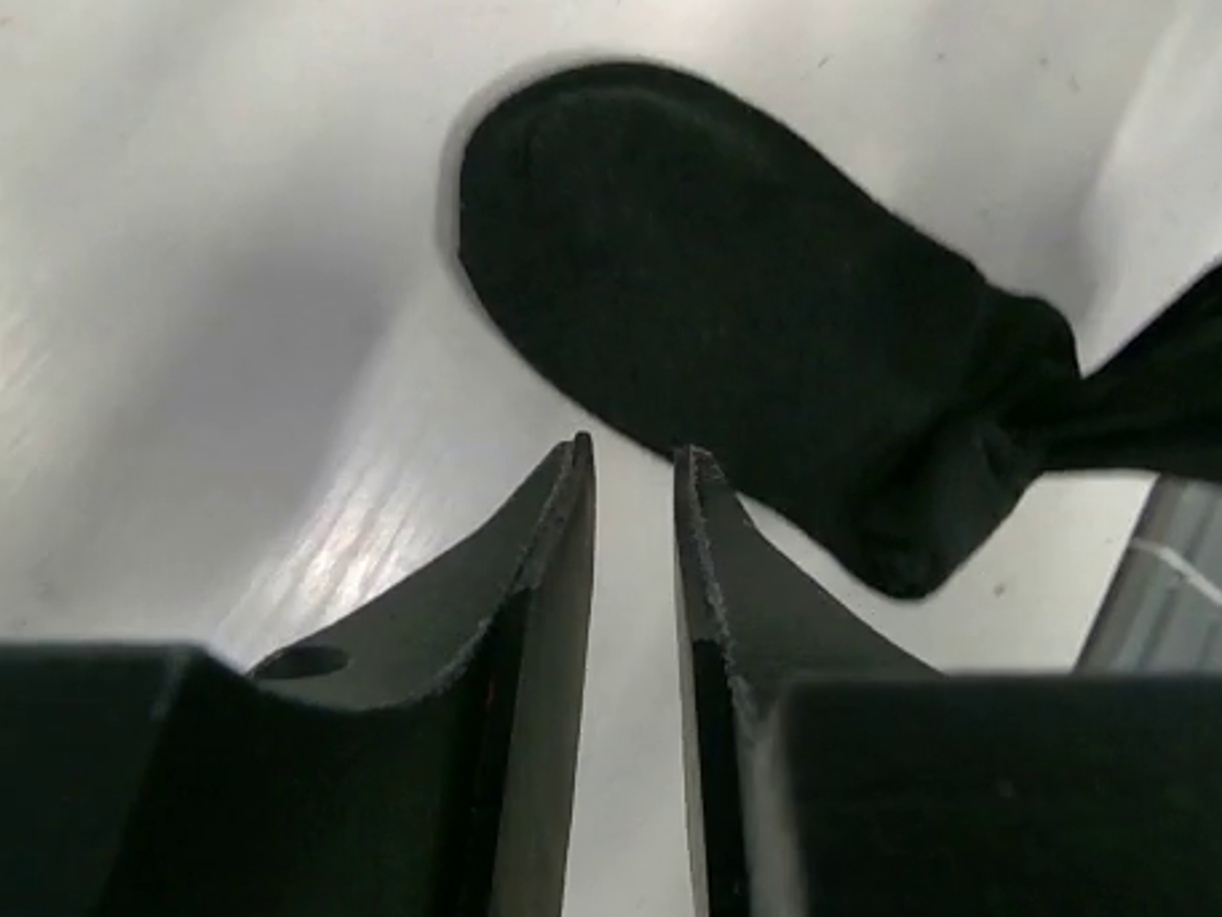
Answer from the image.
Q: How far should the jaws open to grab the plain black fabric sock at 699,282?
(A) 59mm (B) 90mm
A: (B) 90mm
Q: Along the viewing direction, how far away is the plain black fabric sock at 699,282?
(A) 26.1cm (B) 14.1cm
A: (A) 26.1cm
